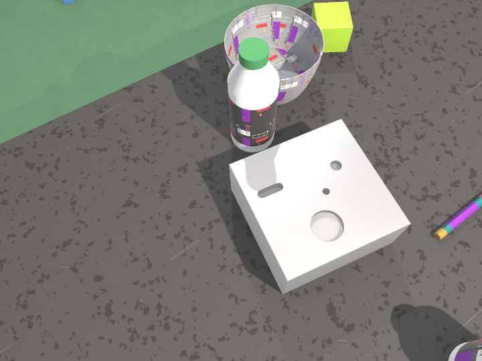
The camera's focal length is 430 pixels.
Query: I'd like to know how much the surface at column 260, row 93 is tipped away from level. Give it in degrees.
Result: 64 deg
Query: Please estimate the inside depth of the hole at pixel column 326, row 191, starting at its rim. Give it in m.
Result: 0.012 m
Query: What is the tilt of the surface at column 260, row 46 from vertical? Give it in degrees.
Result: 90 deg
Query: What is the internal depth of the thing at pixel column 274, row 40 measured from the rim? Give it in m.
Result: 0.066 m
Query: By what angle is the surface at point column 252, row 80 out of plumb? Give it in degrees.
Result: 26 deg
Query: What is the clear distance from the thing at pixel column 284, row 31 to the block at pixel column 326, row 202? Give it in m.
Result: 0.072 m
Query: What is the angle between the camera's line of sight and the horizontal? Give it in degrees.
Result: 65 deg
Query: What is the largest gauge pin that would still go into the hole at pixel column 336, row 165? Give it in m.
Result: 0.012 m
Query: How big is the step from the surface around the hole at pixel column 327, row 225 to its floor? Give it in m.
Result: 0.006 m
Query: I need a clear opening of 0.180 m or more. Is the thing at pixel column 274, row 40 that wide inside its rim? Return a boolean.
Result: false
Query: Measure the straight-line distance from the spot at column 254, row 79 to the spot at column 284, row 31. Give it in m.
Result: 0.197 m
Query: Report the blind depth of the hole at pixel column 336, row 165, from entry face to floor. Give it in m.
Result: 0.007 m
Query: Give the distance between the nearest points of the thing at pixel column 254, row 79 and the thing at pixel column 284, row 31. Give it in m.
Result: 0.007 m
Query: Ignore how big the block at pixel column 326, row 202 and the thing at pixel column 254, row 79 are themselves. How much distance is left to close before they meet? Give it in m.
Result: 0.033 m
